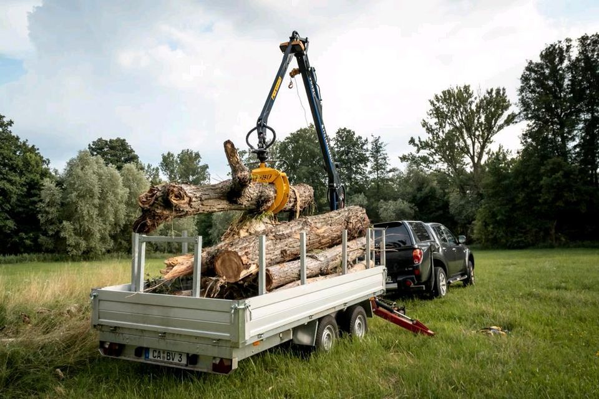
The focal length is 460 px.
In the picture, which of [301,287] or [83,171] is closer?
[301,287]

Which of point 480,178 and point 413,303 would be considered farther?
point 480,178

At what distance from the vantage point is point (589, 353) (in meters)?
5.11

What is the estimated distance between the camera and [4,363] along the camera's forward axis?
4723mm

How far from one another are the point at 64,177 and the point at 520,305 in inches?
1342

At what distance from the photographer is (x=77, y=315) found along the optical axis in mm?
6270

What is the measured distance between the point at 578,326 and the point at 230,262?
4948mm

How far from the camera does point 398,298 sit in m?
9.60

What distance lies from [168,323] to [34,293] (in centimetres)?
417

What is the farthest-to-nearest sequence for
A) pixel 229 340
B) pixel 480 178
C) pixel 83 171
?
pixel 480 178
pixel 83 171
pixel 229 340

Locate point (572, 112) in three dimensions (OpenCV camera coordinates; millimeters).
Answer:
(20769, -6622, 34781)

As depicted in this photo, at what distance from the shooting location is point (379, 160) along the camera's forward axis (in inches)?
2002

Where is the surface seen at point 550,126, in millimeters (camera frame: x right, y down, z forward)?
(19211, -5560, 34969)

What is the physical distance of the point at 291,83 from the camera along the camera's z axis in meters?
10.6

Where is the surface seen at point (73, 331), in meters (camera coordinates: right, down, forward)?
(-2.70, 1.58, 5.46)

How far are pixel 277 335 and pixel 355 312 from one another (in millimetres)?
1816

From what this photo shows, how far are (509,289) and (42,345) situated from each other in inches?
359

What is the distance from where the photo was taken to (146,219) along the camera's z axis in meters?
5.24

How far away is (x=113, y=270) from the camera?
9844mm

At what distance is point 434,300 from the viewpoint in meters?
9.15

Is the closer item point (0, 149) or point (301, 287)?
point (301, 287)

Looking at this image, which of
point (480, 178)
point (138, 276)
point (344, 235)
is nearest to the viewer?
point (138, 276)

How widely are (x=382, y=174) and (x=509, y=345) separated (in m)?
45.9
